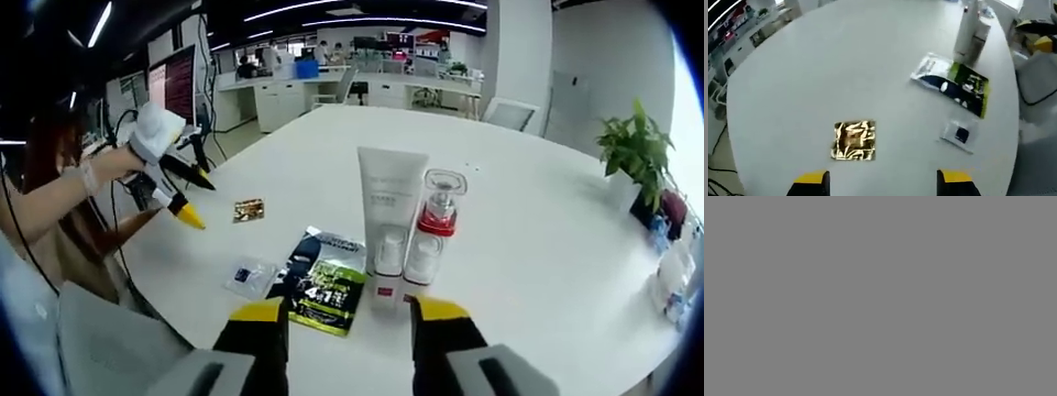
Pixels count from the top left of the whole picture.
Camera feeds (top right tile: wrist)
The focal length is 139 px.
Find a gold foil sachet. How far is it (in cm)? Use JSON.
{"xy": [853, 140], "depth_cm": 19.8}
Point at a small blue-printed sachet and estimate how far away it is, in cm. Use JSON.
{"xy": [959, 133], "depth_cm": 18.9}
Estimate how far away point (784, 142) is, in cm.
20.1
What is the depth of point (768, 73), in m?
0.326
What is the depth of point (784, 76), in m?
0.301
